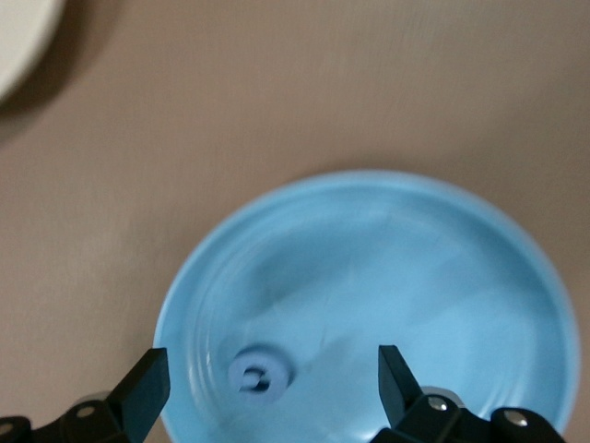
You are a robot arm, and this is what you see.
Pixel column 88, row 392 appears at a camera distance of 8.2 inches.
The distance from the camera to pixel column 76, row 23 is 6.5 inches.
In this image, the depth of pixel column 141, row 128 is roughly 6.9 inches.
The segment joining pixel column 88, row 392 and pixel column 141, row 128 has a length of 6.2 inches.
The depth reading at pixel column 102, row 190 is 7.2 inches.
